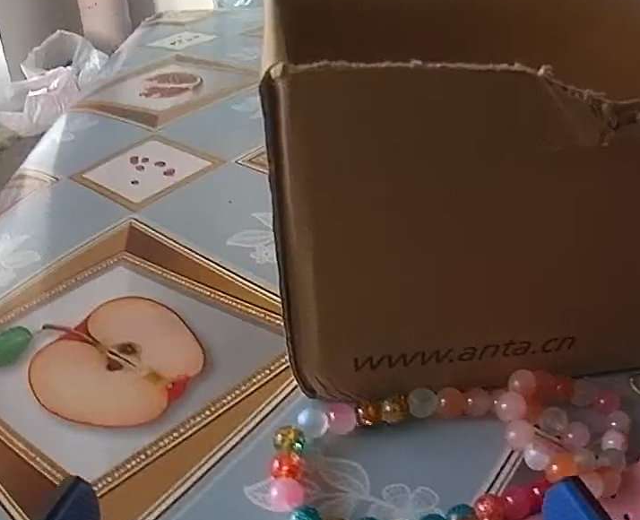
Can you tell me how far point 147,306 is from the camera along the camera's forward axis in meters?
0.225

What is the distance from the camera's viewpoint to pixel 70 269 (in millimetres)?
245

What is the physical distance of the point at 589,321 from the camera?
0.167 metres

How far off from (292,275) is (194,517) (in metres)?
0.080

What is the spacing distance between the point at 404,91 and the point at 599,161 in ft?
0.185

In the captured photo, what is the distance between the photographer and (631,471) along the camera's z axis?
0.498 feet

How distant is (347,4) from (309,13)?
0.023 m

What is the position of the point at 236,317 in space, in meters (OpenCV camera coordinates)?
(-0.034, 0.023, 0.220)

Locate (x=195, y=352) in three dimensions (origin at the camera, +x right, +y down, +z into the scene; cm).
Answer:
(-4.7, 3.5, 20.5)

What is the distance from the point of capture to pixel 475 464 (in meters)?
0.163

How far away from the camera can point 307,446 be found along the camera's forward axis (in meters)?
0.169

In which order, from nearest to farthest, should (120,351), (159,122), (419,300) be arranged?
(419,300) < (120,351) < (159,122)

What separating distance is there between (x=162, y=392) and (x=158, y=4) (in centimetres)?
217.6

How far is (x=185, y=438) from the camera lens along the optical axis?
17.4 cm

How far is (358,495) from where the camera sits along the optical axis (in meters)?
0.157

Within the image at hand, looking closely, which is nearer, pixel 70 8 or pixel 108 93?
pixel 108 93
